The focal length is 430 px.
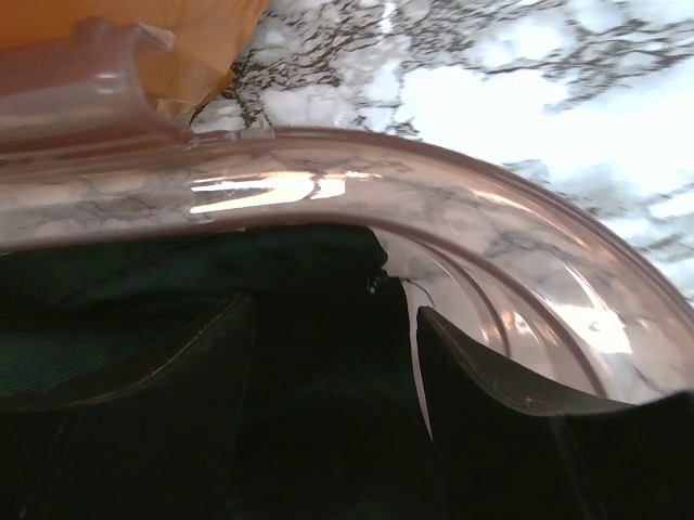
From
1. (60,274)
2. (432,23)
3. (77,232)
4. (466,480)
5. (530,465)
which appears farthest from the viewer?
(432,23)

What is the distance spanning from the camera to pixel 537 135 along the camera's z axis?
0.17m

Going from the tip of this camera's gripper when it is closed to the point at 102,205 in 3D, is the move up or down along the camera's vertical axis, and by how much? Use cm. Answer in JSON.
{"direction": "up", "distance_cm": 3.3}

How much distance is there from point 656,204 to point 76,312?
0.733 ft

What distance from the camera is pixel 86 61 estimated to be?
6.8 cm

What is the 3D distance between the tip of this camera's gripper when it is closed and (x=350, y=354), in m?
0.02

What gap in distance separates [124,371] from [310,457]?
0.08 metres

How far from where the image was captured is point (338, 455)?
5.97 inches

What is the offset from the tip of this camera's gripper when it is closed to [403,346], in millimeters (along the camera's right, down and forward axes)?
(27, 12, 14)

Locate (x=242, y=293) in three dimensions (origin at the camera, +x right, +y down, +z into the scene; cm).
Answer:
(-3.6, 0.9, 14.3)

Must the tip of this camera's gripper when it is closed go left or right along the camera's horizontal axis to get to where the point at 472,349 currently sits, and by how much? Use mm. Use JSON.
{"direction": "right", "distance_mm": 35}

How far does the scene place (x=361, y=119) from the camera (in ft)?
0.59

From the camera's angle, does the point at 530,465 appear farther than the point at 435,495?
No

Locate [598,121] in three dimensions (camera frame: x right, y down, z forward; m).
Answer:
(0.100, -0.058, 0.169)

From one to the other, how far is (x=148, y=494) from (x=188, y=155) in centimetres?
6.8

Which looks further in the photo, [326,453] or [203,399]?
[326,453]

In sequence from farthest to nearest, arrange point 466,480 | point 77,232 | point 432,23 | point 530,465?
point 432,23, point 77,232, point 466,480, point 530,465

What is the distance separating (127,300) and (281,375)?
0.194ft

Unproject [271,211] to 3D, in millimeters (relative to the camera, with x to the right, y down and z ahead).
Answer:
(-18, -12, 96)

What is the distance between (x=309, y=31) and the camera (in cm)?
17.5

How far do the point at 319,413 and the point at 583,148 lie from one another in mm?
149

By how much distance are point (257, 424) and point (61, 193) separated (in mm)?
100

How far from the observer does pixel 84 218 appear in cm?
10.0

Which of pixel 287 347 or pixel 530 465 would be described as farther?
pixel 287 347

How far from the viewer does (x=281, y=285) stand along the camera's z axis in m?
0.14

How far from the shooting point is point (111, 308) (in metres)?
0.14

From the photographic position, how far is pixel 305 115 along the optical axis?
18.2 cm
